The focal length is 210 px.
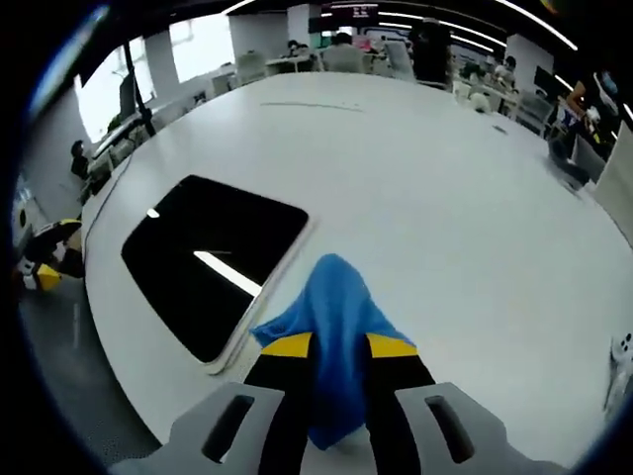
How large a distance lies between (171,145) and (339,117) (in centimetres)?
40.4

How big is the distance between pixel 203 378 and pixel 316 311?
0.10 metres

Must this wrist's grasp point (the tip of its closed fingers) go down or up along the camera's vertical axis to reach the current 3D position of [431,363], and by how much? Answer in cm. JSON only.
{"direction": "down", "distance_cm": 2.5}

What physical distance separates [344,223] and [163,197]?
0.26m

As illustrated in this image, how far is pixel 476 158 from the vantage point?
0.26m

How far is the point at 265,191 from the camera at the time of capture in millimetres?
215

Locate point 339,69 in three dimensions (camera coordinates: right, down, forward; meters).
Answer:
(0.112, -1.667, 1.511)

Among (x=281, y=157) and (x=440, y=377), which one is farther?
(x=281, y=157)

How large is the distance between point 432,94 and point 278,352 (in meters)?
0.84

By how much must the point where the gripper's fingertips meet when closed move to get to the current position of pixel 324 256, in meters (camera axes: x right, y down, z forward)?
(-0.013, -0.046, 0.008)

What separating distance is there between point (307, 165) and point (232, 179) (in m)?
0.10

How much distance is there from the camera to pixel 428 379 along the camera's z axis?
6.3 cm

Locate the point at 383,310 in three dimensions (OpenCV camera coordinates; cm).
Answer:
(3.8, 4.7, 13.6)

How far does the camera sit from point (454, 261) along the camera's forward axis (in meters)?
0.15

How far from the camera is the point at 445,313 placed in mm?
130

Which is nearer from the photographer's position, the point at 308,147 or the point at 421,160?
the point at 421,160

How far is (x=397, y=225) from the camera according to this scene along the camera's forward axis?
180mm

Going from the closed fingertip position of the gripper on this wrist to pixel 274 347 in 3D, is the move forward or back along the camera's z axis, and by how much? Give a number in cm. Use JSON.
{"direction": "back", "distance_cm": 3.9}

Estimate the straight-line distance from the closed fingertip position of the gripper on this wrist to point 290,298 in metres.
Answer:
0.04

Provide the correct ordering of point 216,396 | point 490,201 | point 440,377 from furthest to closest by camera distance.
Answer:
point 490,201 > point 440,377 > point 216,396

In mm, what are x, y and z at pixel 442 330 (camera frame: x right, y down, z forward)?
(81, 62, 123)

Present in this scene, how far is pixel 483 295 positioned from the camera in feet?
0.44

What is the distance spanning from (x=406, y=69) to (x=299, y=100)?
139.9 cm

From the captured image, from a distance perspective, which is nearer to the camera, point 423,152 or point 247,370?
point 247,370

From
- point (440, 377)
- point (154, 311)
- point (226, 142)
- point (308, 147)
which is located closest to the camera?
point (440, 377)

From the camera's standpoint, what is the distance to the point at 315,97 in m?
0.45

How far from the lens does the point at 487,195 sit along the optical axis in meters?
0.21
